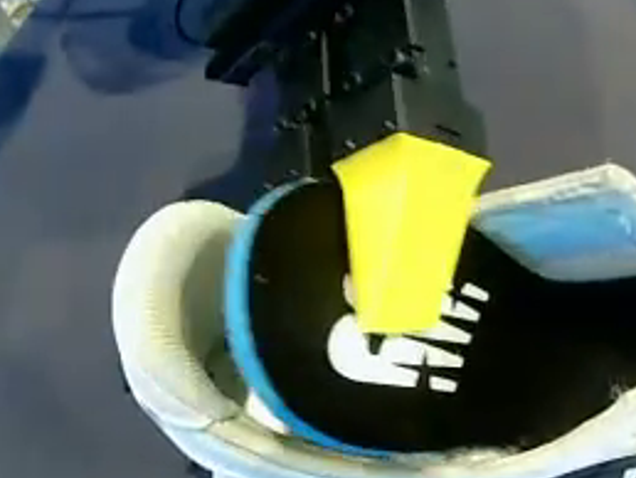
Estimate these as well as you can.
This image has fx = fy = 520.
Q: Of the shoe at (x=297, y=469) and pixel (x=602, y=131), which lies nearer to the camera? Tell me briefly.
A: Going with the shoe at (x=297, y=469).
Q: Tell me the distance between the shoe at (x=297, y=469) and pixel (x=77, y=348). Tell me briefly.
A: 0.155 m
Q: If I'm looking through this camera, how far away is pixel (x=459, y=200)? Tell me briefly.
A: Close to 0.109 m.
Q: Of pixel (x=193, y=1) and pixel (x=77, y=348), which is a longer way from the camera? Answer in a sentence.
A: Pixel (x=193, y=1) lies farther out.
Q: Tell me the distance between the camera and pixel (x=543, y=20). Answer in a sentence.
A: The depth is 0.322 m.
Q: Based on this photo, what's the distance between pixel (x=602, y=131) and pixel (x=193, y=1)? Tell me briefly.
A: roughly 0.287 m
